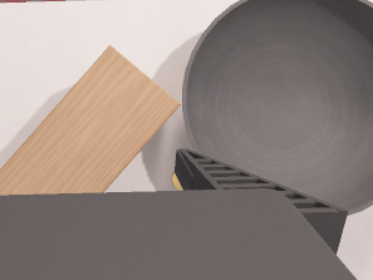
Comparing the block near (88, 133) with the bowl near (309, 93), the object at greater depth is the bowl.
In this image, the depth of the point at (354, 113) is roughly 395 mm.
The distance between the lens and the point at (0, 148) is 358 mm.
Seen from the camera, the point at (350, 171) lies further off than the point at (85, 101) by about 83 mm.
A string stretched from the point at (350, 171) to the bowl near (309, 93) would measure 64 mm.
